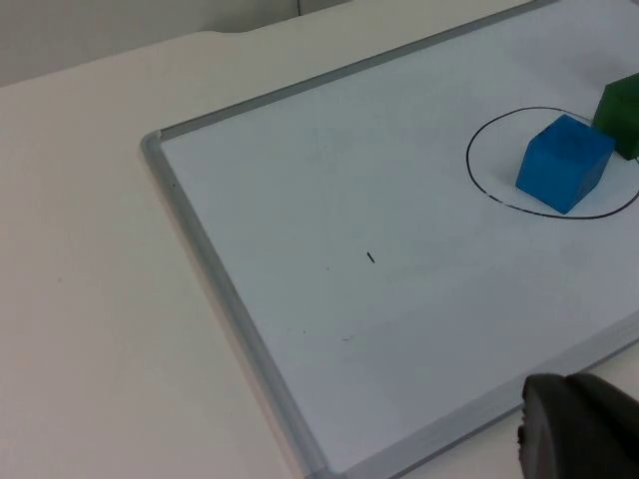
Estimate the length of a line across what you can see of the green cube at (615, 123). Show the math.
True span ≈ 5.9 cm
Edges: (615, 82), (615, 151)
Apparent span = 151 − 82 = 69 px
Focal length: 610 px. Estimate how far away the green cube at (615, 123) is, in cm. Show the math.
Distance from the camera = focal length × true span ÷ apparent span = 610 × 5.9 ÷ 69 = 52.2 cm
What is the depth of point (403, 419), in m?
0.400
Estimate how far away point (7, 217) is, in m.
0.536
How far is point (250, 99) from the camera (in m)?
0.630
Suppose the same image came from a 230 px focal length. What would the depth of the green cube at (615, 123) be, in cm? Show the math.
Distance from the camera = focal length × true span ÷ apparent span = 230 × 5.9 ÷ 69 = 19.7 cm
